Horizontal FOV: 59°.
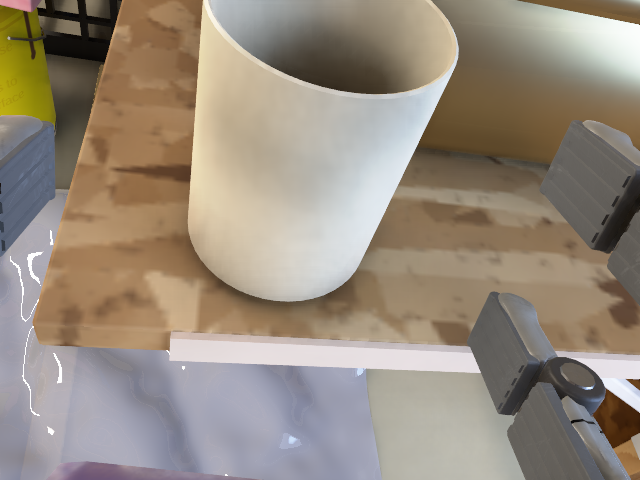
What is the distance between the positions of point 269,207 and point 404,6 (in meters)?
0.087

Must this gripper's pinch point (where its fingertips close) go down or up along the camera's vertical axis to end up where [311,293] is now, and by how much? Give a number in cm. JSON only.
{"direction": "down", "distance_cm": 3.0}

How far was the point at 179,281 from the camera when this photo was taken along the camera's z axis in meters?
0.231

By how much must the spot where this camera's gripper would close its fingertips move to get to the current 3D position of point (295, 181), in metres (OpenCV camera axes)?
(-0.002, -0.010, 0.028)

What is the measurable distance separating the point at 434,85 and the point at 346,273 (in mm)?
95

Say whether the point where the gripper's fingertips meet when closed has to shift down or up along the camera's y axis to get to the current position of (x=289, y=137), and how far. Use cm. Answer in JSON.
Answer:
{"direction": "up", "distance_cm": 2.1}

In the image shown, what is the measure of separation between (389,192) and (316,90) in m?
0.062

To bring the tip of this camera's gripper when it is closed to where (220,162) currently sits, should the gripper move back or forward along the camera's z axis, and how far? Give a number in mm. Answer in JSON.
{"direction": "forward", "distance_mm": 37}

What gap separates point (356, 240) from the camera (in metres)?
0.211

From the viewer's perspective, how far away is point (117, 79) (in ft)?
0.972

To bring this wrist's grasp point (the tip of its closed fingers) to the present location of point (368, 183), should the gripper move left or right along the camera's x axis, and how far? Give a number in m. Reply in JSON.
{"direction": "right", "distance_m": 0.021}

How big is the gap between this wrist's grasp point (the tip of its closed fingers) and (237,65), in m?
0.044

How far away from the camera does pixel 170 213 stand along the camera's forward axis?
0.251 metres

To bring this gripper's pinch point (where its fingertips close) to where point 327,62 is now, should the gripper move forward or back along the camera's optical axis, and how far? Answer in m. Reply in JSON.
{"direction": "forward", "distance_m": 0.083}

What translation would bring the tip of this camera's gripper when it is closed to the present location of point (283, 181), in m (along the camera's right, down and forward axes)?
(-0.006, -0.010, 0.029)

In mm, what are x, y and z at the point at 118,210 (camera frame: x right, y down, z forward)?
(-88, -13, 245)

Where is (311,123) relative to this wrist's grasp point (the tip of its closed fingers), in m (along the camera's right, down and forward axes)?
(0.003, -0.024, 0.010)

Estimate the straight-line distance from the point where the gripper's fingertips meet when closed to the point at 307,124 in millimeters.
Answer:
26

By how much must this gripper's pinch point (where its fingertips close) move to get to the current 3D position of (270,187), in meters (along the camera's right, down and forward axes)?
(-0.010, -0.009, 0.032)

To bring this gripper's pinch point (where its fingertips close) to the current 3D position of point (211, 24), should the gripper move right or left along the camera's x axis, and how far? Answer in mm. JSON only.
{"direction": "left", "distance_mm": 24}
